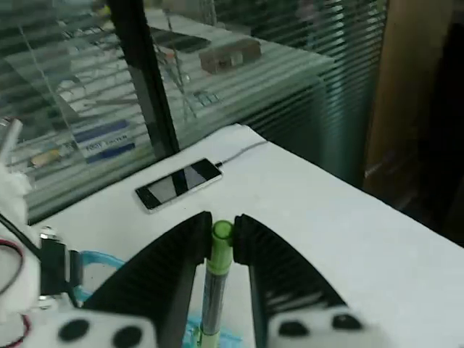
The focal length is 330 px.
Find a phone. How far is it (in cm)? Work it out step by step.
Location: (179, 185)
Edge pixels: (141, 200), (216, 165)
Span in the image = sqrt((216 - 141)**2 + (200 - 165)**2) = 83 px
Physical span ~ 16.7 cm
Depth = focal length * physical span / span in the image = 330 * 16.7 / 83 = 66.4 cm
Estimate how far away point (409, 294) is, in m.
0.435
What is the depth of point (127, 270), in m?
0.098
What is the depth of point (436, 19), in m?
1.170
